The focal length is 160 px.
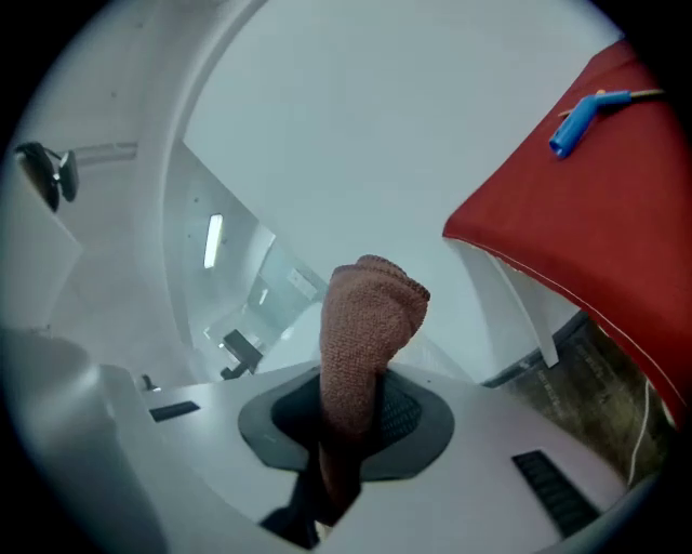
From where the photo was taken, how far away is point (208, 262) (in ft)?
8.147

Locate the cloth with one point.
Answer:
(366, 326)

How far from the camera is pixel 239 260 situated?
3.428 m

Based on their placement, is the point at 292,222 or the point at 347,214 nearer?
the point at 347,214

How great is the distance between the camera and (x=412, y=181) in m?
0.364

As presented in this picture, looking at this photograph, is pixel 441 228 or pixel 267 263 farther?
pixel 267 263

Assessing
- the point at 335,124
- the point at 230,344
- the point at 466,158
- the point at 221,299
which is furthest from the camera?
the point at 221,299

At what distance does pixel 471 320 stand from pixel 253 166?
919 mm

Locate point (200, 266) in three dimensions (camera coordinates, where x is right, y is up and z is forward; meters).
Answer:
(-3.104, 0.213, 2.711)

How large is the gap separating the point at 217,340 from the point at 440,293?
4360 mm

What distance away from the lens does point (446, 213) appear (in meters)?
0.368

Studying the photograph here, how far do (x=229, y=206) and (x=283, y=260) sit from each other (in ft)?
4.855

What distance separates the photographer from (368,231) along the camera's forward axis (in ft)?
1.479

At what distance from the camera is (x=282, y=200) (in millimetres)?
494

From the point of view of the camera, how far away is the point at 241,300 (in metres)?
3.959

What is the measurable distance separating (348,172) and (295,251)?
1.018 ft

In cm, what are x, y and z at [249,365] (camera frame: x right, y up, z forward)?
(-84.8, -75.0, 116.0)

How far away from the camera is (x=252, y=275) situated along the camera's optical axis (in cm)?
349.4
